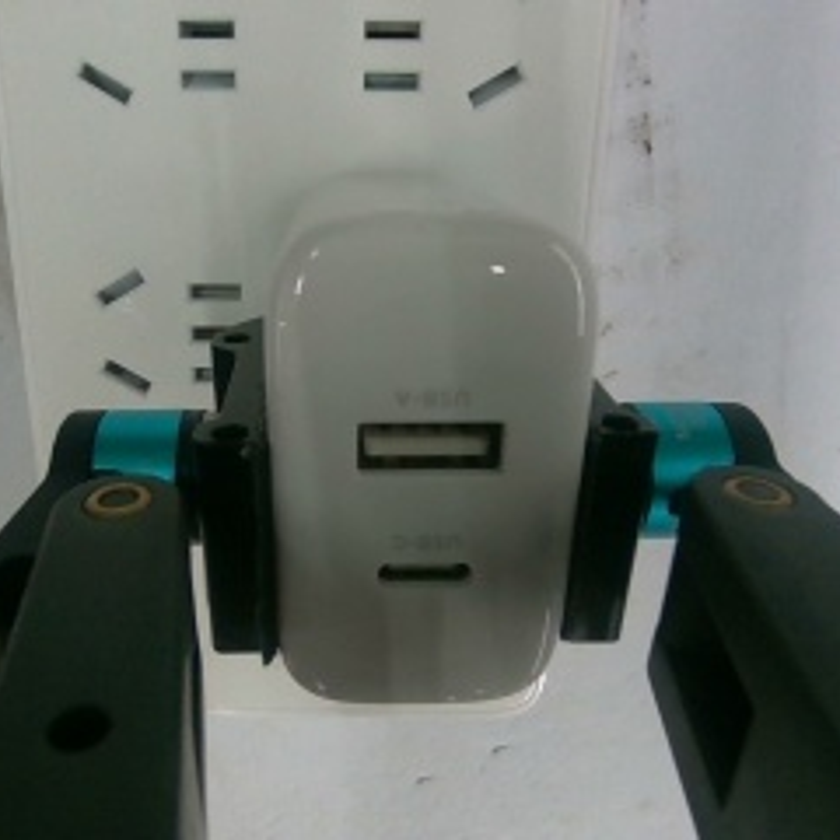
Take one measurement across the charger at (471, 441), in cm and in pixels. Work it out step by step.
True size ≈ 3.5 cm
Endpoints: (271, 441), (582, 441)
Apparent size = 582 - 271 = 311 px
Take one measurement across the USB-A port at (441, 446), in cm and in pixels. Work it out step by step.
True size ≈ 1.6 cm
Endpoints: (358, 446), (498, 446)
Apparent size = 498 - 358 = 140 px
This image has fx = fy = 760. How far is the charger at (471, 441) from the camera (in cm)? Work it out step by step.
Depth = focal length × true size / apparent size = 760 × 3.5 / 311 = 8.6 cm
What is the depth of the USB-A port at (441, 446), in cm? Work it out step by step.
Depth = focal length × true size / apparent size = 760 × 1.6 / 140 = 8.7 cm
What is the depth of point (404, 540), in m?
0.09
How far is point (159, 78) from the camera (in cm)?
10.4
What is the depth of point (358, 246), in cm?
7.7
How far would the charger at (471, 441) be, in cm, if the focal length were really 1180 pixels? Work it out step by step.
Depth = focal length × true size / apparent size = 1180 × 3.5 / 311 = 13.3 cm
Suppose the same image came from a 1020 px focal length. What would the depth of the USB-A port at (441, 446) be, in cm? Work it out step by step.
Depth = focal length × true size / apparent size = 1020 × 1.6 / 140 = 11.7 cm
